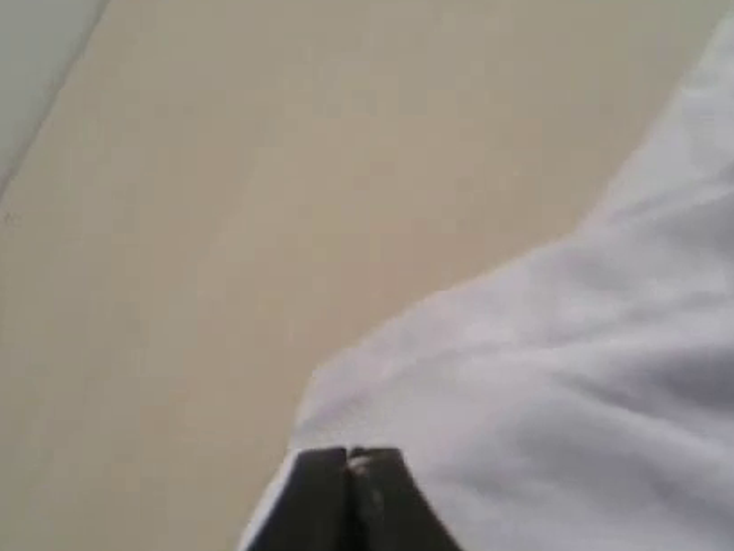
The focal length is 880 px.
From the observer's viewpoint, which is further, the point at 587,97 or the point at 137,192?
the point at 137,192

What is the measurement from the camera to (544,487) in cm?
20.1

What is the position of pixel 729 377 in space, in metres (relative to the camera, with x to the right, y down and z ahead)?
(0.074, 0.021, 0.185)

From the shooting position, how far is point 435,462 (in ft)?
0.71

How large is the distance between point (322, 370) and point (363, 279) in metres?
0.03

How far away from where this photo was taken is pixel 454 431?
216mm

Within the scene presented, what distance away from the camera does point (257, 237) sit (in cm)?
26.7

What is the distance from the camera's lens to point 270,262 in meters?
0.26

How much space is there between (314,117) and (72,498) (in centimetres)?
14.3

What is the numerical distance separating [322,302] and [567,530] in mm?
91

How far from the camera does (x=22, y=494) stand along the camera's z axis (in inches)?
11.51

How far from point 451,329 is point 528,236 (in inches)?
1.18

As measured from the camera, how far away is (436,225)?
0.23 meters

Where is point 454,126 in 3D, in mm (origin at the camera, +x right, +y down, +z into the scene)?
(24, -40, 239)

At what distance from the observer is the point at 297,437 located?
0.24 metres

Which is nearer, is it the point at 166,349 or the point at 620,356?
the point at 620,356

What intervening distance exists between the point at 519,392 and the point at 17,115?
0.24 m

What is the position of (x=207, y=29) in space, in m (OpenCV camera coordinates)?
(-0.055, -0.085, 0.303)

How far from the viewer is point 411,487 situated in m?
0.10

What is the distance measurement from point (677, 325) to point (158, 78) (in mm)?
200
